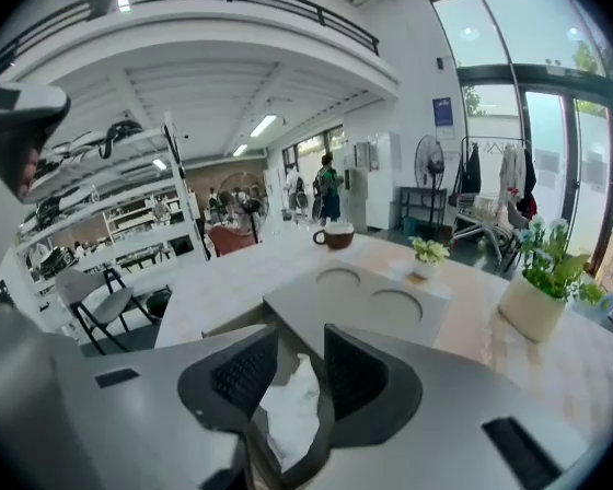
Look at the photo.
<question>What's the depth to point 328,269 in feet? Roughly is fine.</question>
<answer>1 foot</answer>
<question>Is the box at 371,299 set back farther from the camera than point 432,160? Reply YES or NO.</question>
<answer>NO</answer>
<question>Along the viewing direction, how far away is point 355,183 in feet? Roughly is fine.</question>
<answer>10 feet</answer>
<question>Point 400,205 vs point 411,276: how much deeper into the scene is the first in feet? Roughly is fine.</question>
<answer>8 feet</answer>
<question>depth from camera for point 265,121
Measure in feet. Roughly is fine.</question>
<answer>10 feet</answer>
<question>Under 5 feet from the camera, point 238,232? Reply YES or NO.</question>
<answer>NO</answer>
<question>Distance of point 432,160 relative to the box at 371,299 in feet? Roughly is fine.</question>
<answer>8 feet</answer>
